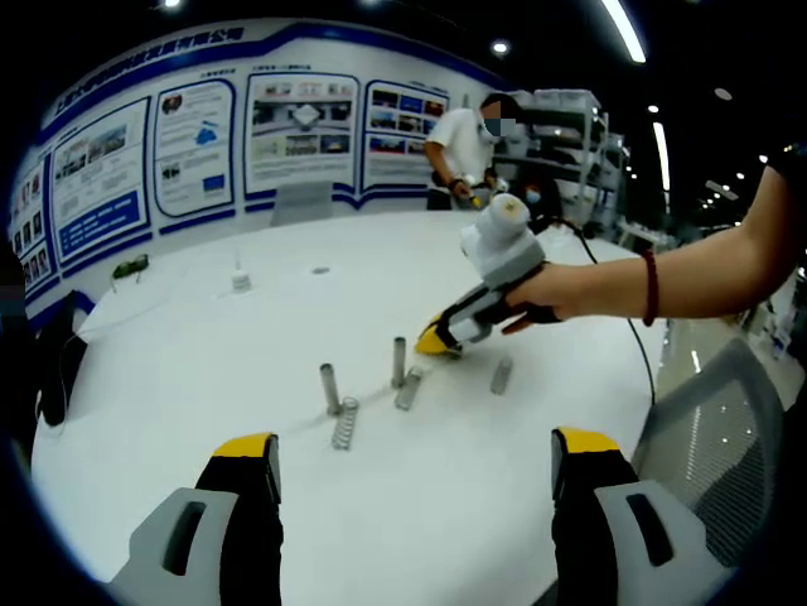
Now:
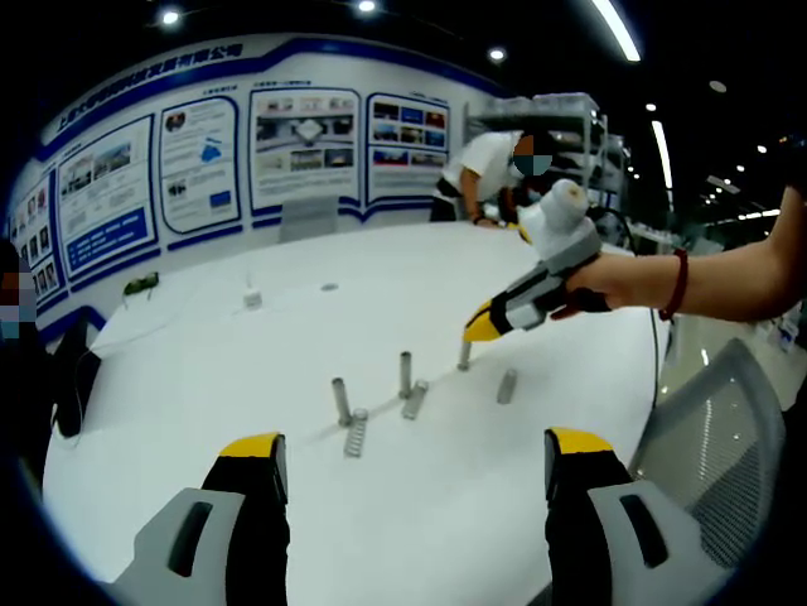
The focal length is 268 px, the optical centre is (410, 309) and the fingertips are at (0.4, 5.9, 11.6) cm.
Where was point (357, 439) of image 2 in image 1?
[346, 430]
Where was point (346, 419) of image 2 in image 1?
[335, 409]
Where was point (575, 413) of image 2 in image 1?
[573, 406]
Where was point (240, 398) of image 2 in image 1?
[226, 386]
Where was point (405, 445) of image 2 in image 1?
[397, 436]
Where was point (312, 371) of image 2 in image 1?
[300, 357]
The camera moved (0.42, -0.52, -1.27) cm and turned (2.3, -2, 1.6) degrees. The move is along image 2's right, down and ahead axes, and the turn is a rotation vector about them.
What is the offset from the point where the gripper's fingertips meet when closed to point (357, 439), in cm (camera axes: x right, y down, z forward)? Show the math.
Same point in image 1: (346, 430)
Lens distortion: small
Corrected for the turn = (346, 430) rotated by (-2.3, 2, -1.6) degrees = (358, 444)
Shift in y = 444 - 439 = 5 px, too small to triangulate
Estimated depth ~ 23.7 cm
Right of the camera ~ -5.2 cm
Down from the camera ~ 12.7 cm
Offset = (right, down, depth) - fingertips = (-5.2, 12.7, 23.7) - (0.4, 5.9, 11.6) = (-5.6, 6.8, 12.1) cm
Is that point where the fingertips would close? no
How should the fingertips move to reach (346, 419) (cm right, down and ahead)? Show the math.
Same point in image 1: (335, 409)
Lens distortion: small
Corrected for the turn = (335, 409) rotated by (-2.3, 2, -1.6) degrees = (347, 422)
Shift in y = 422 - 419 = 3 px, too small to triangulate
Estimated depth ~ 24.7 cm
Right of the camera ~ -6.4 cm
Down from the camera ~ 11.0 cm
Offset = (right, down, depth) - fingertips = (-6.4, 11.0, 24.7) - (0.4, 5.9, 11.6) = (-6.8, 5.1, 13.1) cm
Is that point where the fingertips would close? no
